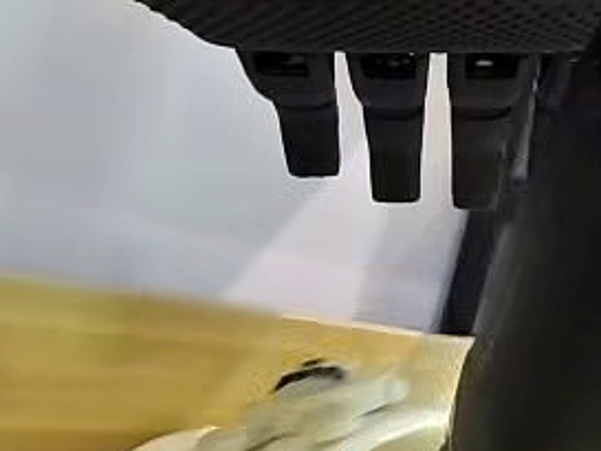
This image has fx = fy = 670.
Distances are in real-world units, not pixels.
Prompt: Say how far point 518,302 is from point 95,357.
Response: Estimated: 182mm.

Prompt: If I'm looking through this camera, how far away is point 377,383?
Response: 162mm from the camera.

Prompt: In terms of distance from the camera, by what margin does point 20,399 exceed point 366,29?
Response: 136mm behind.

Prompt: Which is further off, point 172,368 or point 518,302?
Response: Point 172,368, it's more distant.

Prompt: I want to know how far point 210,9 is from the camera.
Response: Close to 81mm.

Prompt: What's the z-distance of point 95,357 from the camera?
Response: The depth is 225mm.

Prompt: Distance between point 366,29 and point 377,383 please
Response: Close to 104mm.

